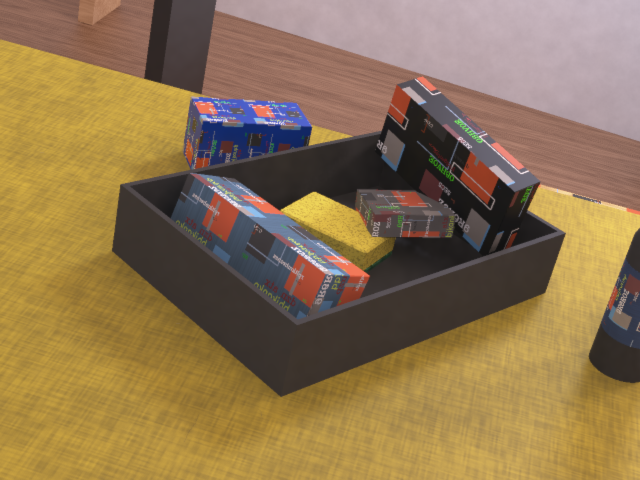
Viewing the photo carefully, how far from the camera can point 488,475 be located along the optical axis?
0.946 m

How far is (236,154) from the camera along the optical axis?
1306mm

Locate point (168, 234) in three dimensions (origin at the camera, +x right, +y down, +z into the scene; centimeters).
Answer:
(-13.9, -0.5, 105.6)

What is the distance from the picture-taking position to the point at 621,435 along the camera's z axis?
103.2 cm

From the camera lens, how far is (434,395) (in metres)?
1.029

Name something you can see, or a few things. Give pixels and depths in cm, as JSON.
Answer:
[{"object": "box", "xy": [456, 165], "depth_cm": 119.1}]

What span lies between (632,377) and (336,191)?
40.2cm

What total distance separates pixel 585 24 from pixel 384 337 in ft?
9.424

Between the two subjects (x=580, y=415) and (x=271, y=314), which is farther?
(x=580, y=415)

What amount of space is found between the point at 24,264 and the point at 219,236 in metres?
0.186

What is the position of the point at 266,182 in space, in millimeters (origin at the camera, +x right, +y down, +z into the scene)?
(-57, -62, 1232)

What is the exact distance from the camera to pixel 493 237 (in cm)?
118.1

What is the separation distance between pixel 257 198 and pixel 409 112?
0.680 ft

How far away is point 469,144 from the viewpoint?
1.177 meters

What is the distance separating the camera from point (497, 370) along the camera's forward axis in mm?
1084

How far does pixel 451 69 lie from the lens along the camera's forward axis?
390.5 cm

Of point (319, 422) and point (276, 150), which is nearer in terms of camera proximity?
point (319, 422)

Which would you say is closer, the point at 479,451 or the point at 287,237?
the point at 479,451
